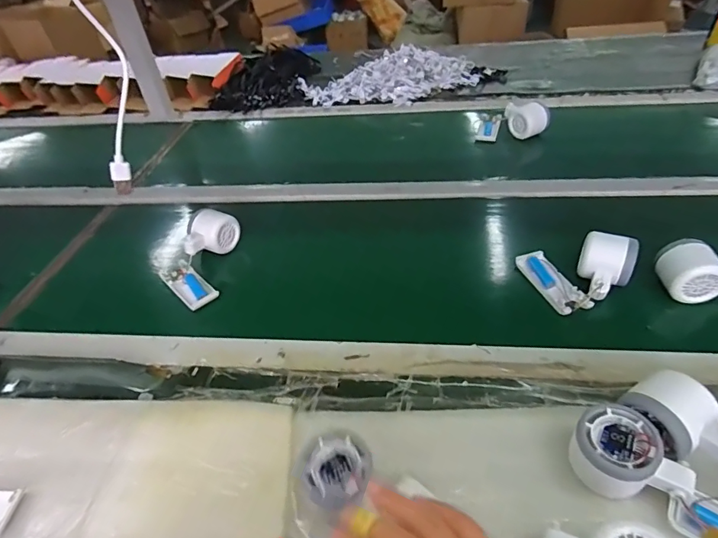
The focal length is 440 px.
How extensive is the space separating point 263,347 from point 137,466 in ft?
0.54

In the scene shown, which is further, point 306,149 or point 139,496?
point 306,149

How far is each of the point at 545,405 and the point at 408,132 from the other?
62.1 cm

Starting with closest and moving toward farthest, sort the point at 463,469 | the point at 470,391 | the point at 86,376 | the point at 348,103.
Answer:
the point at 463,469 < the point at 470,391 < the point at 86,376 < the point at 348,103

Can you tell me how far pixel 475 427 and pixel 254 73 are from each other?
1.03 metres

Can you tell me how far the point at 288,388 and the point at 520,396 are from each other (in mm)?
235

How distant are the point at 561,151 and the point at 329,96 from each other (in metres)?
0.53

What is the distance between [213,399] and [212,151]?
0.75 metres

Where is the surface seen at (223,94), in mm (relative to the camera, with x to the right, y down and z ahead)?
(-332, -427, 1067)

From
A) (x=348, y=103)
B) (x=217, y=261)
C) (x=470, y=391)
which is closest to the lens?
(x=470, y=391)

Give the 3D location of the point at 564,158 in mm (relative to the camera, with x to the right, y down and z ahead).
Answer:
(380, -204, 804)

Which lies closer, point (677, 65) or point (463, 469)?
point (463, 469)

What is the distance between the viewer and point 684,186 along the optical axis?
0.67 metres

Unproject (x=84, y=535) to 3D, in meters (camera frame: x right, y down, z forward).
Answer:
(-0.228, 0.222, 0.363)

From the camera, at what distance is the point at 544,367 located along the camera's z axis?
1.471ft

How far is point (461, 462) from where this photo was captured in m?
0.40

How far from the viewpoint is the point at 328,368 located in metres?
0.48

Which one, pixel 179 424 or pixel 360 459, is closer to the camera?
pixel 360 459

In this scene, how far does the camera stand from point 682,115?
843 mm

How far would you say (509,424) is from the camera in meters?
0.41

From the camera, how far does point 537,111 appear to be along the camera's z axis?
809mm

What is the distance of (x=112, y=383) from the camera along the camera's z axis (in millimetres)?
480

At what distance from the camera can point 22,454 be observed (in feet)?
1.39
